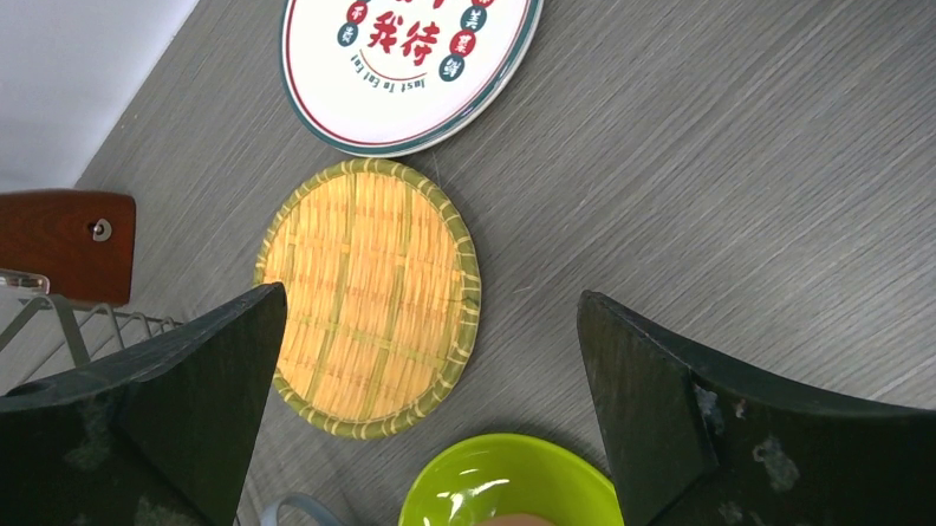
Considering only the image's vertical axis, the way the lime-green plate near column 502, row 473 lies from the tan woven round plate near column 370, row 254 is down.
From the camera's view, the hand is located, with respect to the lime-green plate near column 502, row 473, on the left.
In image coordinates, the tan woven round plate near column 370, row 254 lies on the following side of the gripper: left.
